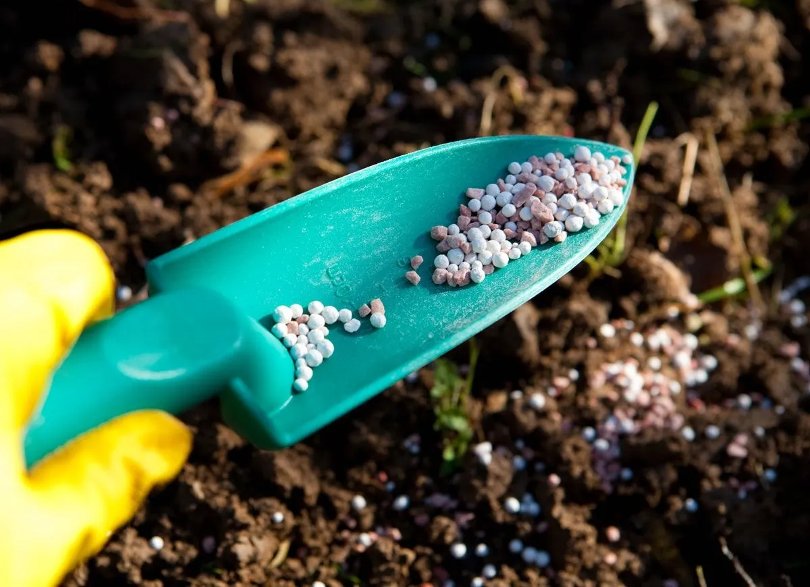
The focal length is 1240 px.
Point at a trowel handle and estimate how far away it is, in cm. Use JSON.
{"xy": [158, 364], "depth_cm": 36.8}
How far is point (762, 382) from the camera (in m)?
0.484
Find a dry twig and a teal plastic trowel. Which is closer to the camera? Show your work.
Dry twig: at (734, 224), depth ≈ 52.3 cm
Teal plastic trowel: at (307, 267), depth ≈ 41.9 cm
Compare the depths: 41.9 < 52.3
Answer: teal plastic trowel
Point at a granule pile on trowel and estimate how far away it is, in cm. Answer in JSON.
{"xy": [525, 213], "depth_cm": 42.9}
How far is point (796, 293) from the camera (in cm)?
52.6
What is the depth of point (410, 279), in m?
0.420
